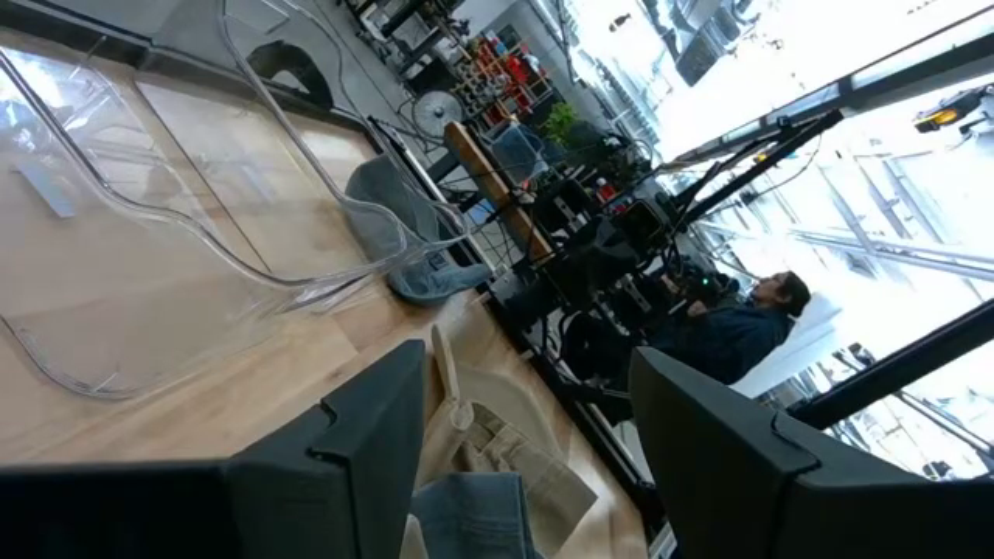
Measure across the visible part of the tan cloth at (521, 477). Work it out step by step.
Physical size ≈ 13.8 cm
Edge pixels: (471, 427), (573, 529)
Size in pixels = √((573 − 471)² + (529 − 427)²) = 144 px
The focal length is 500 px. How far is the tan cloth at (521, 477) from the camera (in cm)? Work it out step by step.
Depth = focal length × physical size ÷ size in pixels = 500 × 13.8 ÷ 144 = 47.9 cm
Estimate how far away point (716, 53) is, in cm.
426.4
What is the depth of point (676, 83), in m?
4.590
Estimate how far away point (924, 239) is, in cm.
342.2
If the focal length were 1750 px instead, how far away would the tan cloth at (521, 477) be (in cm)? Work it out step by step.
Depth = focal length × physical size ÷ size in pixels = 1750 × 13.8 ÷ 144 = 167.7 cm
